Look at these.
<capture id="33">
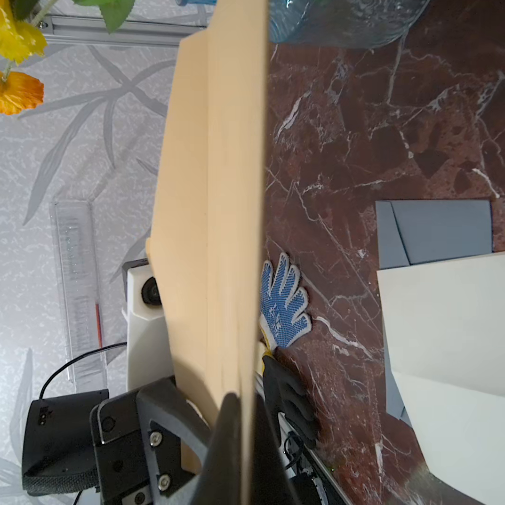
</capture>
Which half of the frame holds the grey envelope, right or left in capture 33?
right

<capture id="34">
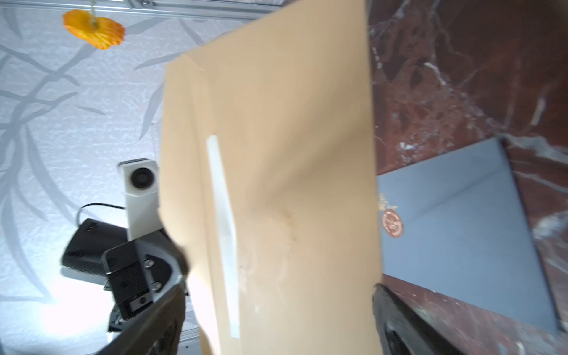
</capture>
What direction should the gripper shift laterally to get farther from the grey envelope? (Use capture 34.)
left

